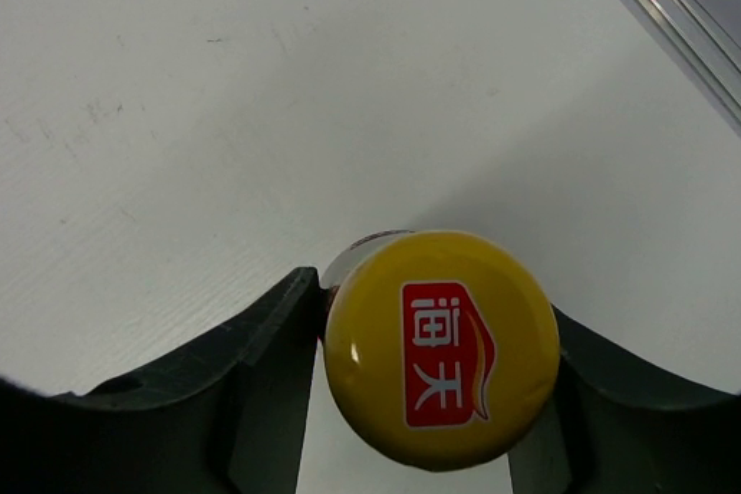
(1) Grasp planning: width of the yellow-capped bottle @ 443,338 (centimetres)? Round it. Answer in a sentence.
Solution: The span of the yellow-capped bottle @ 443,338 from edge to edge is 3 cm.
